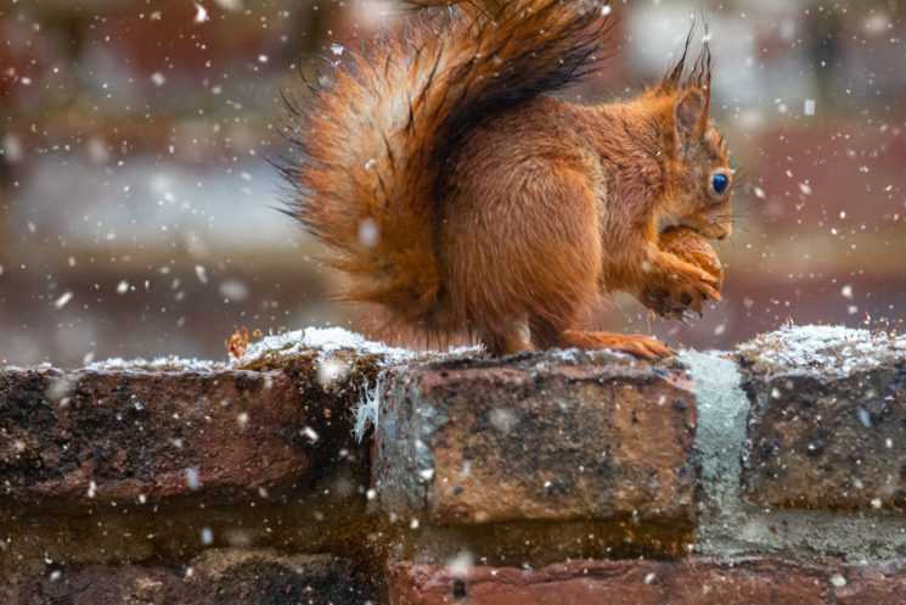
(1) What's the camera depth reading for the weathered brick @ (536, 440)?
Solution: 111.2 centimetres
